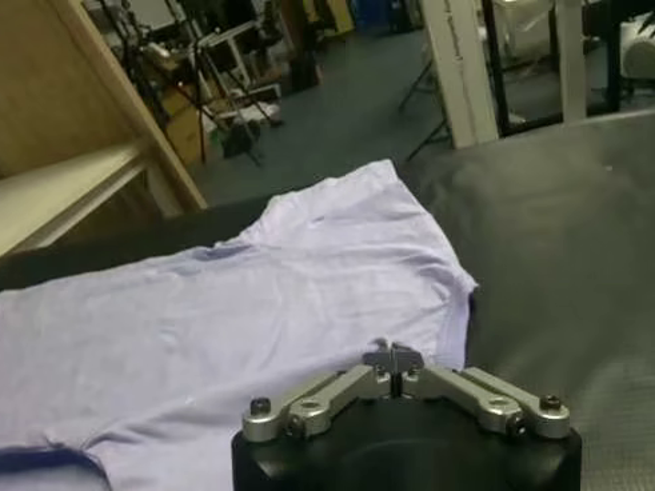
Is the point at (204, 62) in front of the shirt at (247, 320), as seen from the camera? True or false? False
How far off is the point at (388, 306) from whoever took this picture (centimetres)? 30.4 centimetres
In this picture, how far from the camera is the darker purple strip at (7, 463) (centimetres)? 31.5 centimetres
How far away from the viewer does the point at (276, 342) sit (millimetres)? 321 millimetres
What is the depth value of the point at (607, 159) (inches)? 13.8 inches
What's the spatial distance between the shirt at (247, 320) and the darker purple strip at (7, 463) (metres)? 0.181 metres
